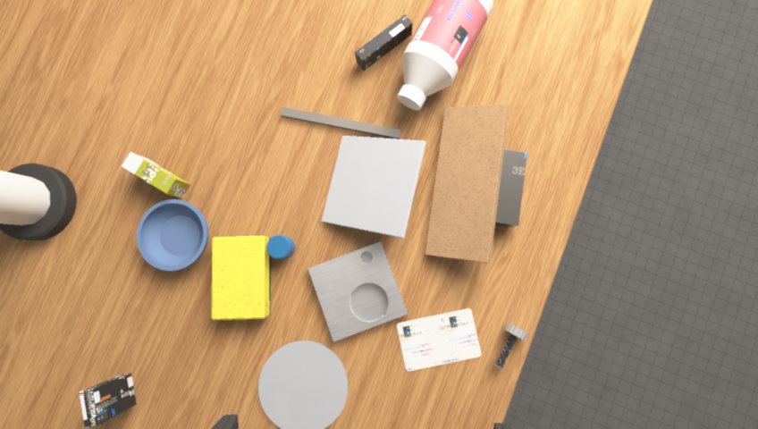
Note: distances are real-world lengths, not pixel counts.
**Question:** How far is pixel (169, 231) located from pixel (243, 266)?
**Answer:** 107 mm

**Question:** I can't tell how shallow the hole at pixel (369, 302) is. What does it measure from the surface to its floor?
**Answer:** 8 mm

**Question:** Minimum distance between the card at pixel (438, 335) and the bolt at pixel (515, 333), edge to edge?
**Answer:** 17 mm

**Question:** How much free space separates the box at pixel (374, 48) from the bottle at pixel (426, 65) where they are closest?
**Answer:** 10 mm

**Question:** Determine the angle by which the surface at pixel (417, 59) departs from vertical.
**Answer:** 50 deg

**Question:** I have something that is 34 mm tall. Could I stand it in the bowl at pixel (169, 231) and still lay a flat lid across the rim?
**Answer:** nope

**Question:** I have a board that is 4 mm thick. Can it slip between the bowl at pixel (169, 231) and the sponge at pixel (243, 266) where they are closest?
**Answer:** yep

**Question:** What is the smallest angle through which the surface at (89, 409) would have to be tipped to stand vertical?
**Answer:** 90 deg

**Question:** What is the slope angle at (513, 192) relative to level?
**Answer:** 0 deg

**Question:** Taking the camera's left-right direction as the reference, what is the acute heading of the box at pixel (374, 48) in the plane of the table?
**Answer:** 38 deg

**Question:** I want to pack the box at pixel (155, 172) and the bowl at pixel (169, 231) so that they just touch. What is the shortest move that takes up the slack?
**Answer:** 4 mm

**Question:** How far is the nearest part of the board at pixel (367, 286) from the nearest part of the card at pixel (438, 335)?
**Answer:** 7 mm

